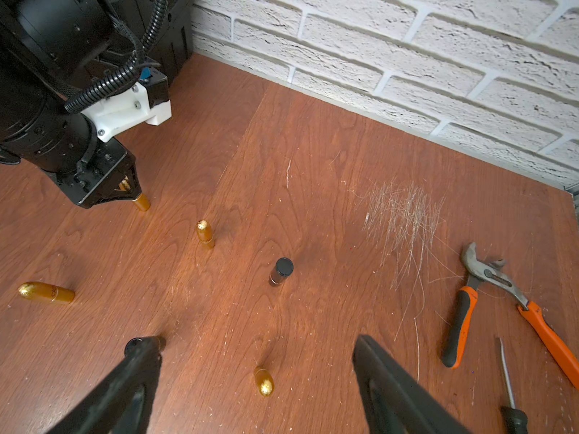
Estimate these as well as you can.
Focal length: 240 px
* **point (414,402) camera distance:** 2.7 inches
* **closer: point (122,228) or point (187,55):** point (122,228)
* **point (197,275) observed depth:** 12.8 inches
